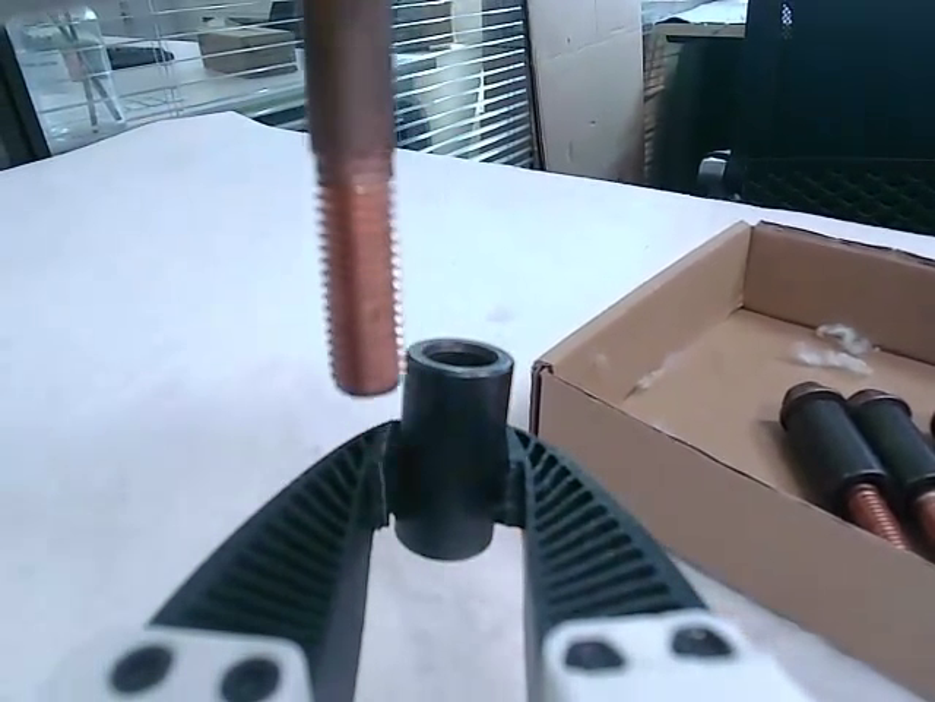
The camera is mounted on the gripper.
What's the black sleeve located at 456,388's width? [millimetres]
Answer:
20 millimetres.
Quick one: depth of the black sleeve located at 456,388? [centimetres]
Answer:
11 centimetres.
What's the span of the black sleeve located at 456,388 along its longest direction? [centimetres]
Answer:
4 centimetres.
